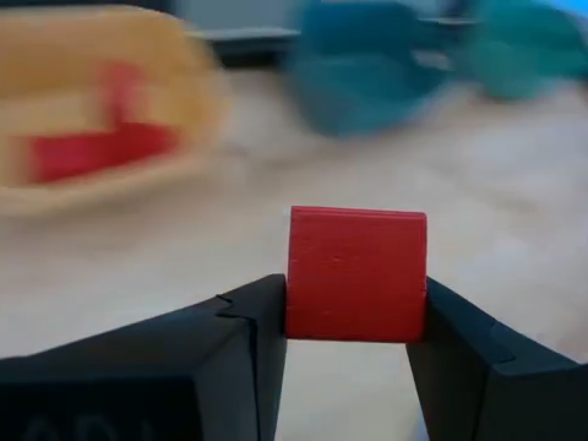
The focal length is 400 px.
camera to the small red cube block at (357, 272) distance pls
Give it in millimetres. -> 85
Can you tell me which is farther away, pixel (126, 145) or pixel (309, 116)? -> pixel (309, 116)
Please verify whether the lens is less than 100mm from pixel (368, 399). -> no
